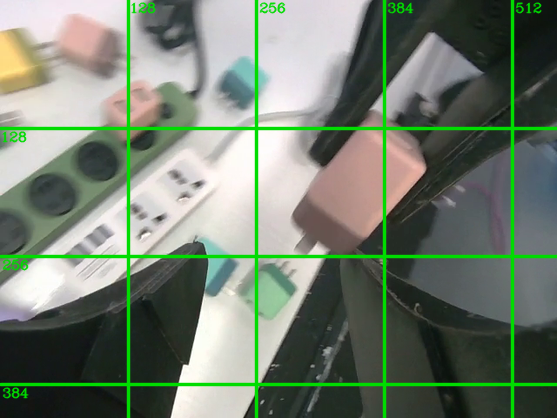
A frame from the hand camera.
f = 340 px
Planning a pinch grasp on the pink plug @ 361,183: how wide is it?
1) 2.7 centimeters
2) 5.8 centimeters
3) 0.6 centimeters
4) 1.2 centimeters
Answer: 1
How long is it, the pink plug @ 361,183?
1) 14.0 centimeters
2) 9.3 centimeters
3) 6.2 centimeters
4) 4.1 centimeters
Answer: 3
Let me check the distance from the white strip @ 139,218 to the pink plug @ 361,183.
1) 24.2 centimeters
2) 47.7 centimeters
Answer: 1
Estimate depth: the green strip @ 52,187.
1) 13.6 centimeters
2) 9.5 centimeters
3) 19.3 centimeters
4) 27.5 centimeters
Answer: 4
